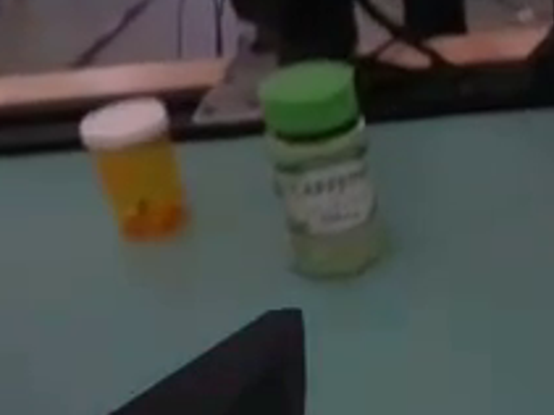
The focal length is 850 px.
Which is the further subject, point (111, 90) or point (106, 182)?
point (111, 90)

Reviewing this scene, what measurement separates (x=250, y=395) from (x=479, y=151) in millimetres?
429

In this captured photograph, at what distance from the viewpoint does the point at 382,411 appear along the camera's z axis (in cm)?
32.9

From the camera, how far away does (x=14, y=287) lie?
18.28 inches

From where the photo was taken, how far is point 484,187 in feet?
1.496

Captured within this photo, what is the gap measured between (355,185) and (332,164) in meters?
0.017

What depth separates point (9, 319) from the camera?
1.447ft

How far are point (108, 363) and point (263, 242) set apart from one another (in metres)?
0.104

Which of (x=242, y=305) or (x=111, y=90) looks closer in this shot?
(x=242, y=305)

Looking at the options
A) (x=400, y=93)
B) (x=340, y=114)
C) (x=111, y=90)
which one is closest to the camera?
(x=340, y=114)

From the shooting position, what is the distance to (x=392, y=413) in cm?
32.7

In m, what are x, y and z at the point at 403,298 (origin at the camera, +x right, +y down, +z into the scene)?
(0.059, 0.042, 0.388)

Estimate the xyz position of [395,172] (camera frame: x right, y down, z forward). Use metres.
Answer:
(0.070, -0.021, 0.490)

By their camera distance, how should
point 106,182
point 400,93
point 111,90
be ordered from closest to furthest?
point 106,182 < point 400,93 < point 111,90

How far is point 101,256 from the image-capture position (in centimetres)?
47.6

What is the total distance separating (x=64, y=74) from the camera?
758 mm

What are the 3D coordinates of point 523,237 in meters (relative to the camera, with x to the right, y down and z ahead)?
(0.123, 0.015, 0.409)

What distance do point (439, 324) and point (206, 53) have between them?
2666 mm

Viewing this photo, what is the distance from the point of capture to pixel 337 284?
0.409 metres

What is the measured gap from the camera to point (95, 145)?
46.0 cm

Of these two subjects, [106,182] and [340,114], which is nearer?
[340,114]

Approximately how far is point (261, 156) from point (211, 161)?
3.2cm

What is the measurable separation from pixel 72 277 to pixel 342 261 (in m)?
0.147
